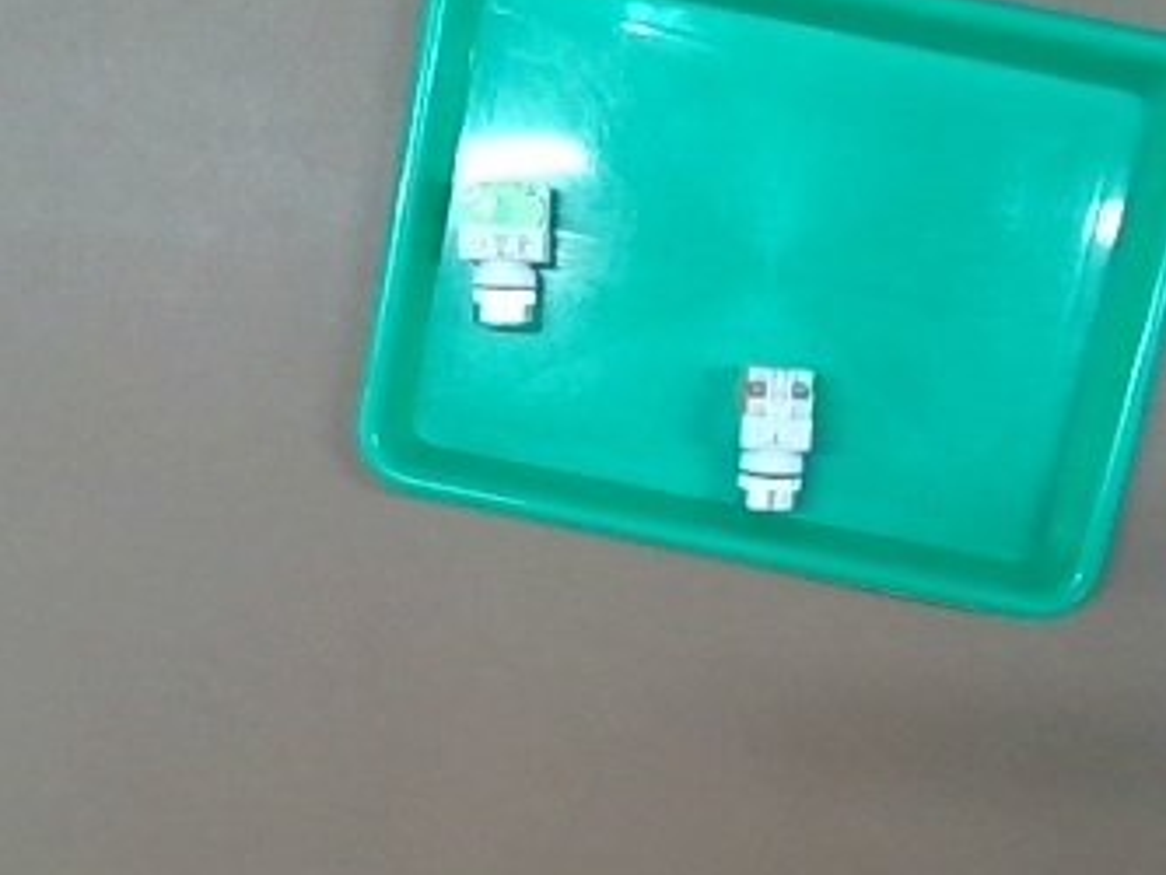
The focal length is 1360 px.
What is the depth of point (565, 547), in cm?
63.5
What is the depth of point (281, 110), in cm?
60.3
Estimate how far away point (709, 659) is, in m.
0.643
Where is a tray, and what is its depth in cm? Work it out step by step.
Position in the image: (908, 194)
Endpoints: (398, 187), (1160, 339)
Size in the image = √((1160 − 398)² + (339 − 187)²) = 777 px
Physical size ≈ 33.5 cm
Depth = focal length × physical size / size in the image = 1360 × 33.5 / 777 = 58.6 cm
